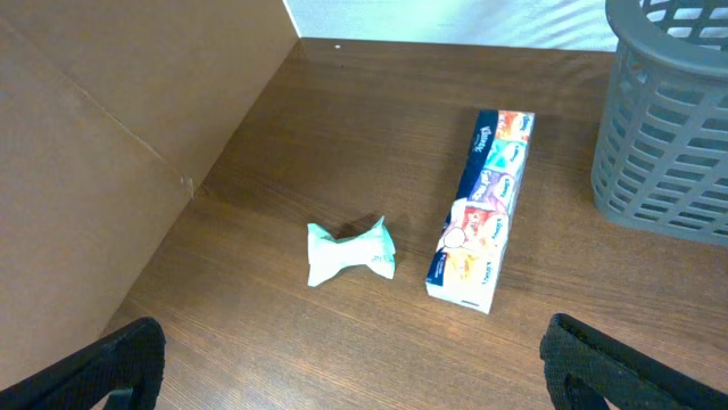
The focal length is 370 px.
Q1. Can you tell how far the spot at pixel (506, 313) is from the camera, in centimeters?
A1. About 42.8 cm

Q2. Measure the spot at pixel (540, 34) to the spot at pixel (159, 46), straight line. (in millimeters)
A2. About 602 mm

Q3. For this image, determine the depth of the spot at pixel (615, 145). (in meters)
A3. About 0.350 m

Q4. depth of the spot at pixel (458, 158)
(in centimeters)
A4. About 55.2 cm

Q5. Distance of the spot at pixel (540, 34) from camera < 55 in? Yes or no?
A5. Yes

